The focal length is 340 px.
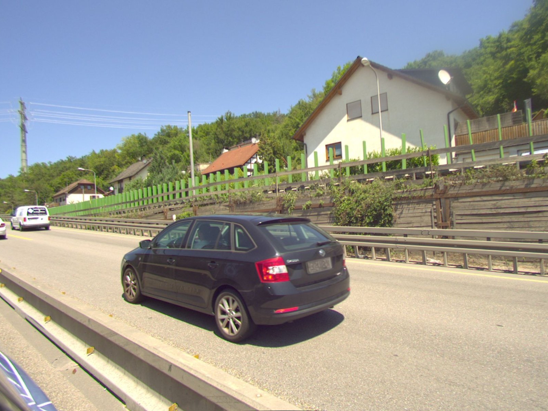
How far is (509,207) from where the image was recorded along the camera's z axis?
27.3 feet

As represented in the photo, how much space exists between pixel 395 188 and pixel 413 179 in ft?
1.93

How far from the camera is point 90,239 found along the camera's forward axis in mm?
19099

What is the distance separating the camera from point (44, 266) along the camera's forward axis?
9.96 meters

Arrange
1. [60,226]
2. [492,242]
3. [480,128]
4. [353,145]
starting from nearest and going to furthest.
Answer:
[492,242] → [480,128] → [353,145] → [60,226]

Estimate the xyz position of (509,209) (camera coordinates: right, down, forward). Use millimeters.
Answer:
(5924, 84, 8331)

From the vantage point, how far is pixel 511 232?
292 inches

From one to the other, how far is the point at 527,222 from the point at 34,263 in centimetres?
1367

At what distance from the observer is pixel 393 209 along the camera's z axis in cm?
1034

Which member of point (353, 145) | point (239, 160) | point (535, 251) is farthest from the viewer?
point (239, 160)

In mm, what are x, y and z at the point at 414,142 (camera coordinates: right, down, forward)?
(9589, -4166, 22766)

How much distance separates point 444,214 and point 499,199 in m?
1.43

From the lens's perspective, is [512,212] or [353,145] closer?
[512,212]

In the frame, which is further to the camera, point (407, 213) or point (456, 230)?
point (407, 213)

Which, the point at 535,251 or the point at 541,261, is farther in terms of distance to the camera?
the point at 541,261

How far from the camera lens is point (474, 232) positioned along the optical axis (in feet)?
26.2

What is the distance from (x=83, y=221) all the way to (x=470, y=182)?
86.2ft

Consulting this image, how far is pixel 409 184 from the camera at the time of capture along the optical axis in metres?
10.2

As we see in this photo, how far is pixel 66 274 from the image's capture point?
28.6 feet

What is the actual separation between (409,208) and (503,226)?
2.47 meters

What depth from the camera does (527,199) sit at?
26.5ft

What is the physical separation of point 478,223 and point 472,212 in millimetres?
312

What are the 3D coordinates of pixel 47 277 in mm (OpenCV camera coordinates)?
(-5271, 1641, 8225)
